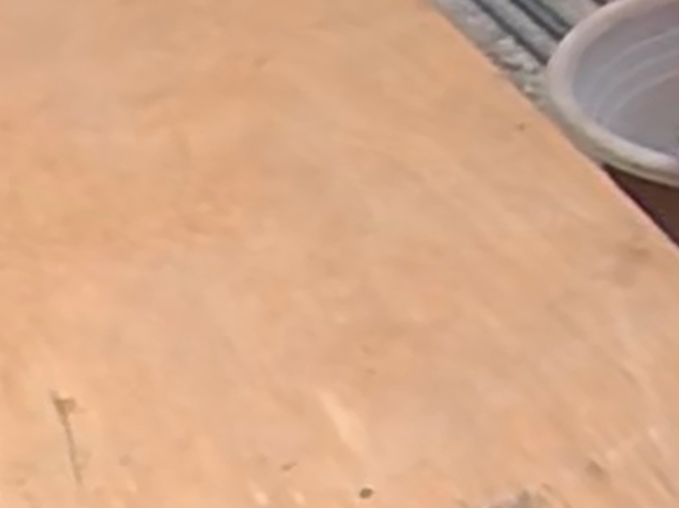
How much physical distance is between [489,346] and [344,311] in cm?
9.0

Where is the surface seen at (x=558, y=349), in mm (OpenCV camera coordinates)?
(104, 46, 637)

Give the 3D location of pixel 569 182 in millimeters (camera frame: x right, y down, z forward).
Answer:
(129, -40, 748)

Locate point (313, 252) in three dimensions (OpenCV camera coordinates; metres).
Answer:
(-0.014, -0.001, 0.761)

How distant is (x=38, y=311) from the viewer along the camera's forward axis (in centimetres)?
79.1

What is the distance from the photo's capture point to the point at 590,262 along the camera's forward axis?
0.69m

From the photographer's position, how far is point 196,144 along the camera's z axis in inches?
35.72

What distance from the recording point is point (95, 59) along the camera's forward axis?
3.399 feet

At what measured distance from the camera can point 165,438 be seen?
67.3cm

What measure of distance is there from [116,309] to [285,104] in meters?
0.20

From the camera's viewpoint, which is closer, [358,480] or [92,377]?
[358,480]

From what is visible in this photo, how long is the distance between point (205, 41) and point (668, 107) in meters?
0.35

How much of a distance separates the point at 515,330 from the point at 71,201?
0.35 metres

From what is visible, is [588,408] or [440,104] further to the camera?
[440,104]

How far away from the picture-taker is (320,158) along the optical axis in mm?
835

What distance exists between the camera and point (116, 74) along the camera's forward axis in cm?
100.9

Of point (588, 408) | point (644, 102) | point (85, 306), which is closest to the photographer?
point (588, 408)

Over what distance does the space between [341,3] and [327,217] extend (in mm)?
267

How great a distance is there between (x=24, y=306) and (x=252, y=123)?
0.20 metres

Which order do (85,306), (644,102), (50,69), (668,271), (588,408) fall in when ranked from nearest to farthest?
(588,408), (668,271), (85,306), (644,102), (50,69)

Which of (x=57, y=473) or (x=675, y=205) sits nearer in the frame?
(x=57, y=473)

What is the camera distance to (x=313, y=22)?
0.99 metres

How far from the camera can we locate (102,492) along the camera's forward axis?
65.4 centimetres
